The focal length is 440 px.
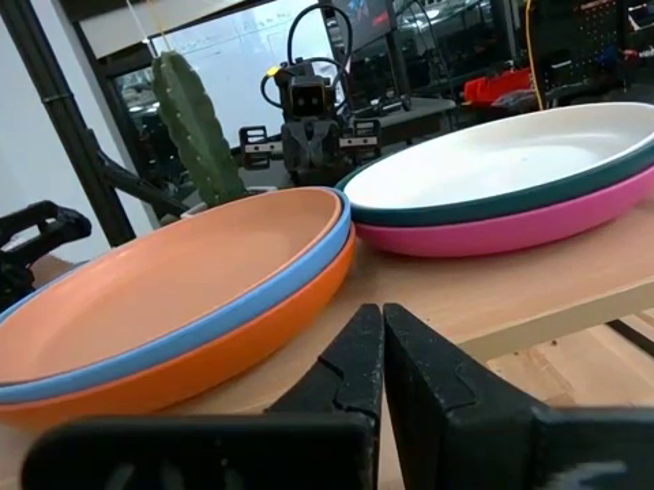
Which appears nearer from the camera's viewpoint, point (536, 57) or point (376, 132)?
point (376, 132)

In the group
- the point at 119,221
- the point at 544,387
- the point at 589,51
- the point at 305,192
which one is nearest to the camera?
the point at 305,192

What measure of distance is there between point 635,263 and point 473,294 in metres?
0.067

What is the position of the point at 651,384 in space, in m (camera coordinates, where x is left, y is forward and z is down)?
(-0.227, 0.299, 0.098)

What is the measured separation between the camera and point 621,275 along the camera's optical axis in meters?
0.174

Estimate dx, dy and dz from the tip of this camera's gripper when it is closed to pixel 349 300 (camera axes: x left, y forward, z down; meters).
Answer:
(0.003, 0.117, 0.009)

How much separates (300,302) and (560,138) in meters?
0.248

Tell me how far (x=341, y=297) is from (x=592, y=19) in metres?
2.580

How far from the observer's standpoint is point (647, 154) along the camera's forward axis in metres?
0.190

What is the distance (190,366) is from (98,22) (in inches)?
139.96

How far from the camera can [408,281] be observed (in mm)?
225

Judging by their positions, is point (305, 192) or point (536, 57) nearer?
point (305, 192)

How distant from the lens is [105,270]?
0.985 feet

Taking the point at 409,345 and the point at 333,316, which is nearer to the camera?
the point at 409,345

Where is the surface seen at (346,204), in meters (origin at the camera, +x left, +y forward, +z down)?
(-0.010, 0.223, -0.020)

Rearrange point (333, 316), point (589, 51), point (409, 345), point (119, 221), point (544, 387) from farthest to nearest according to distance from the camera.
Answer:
point (589, 51)
point (119, 221)
point (544, 387)
point (333, 316)
point (409, 345)

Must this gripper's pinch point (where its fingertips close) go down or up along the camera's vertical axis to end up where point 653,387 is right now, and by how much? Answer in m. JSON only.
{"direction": "down", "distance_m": 0.080}

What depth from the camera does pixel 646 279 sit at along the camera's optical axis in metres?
0.167

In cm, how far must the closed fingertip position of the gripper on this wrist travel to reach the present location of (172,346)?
7.6

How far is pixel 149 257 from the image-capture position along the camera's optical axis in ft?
1.035

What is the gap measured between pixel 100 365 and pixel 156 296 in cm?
13.2

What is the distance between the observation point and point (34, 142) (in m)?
2.248

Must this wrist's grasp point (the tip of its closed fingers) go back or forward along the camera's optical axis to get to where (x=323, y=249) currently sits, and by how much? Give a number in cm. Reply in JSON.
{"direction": "forward", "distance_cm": 7.3}

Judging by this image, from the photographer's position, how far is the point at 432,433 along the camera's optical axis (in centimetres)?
6.5

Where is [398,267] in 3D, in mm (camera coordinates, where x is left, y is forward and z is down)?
(-40, 245, 13)

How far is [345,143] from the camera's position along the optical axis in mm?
573
